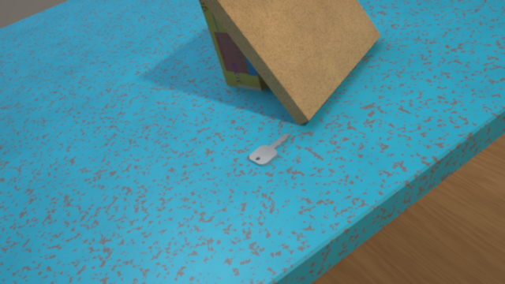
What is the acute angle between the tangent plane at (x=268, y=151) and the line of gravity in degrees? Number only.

89

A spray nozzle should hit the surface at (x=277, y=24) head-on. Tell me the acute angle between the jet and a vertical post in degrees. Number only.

59

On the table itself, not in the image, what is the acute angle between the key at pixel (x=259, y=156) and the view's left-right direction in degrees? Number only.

43

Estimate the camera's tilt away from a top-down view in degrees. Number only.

53

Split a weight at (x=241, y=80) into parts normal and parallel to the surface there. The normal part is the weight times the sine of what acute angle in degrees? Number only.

0

